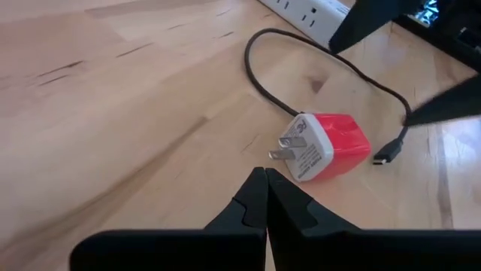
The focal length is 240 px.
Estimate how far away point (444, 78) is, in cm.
38.8
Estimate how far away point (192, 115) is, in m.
0.15
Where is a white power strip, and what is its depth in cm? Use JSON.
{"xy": [316, 16], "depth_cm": 28.6}
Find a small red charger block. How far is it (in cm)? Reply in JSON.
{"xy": [336, 149], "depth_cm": 12.8}
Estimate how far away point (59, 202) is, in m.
0.10
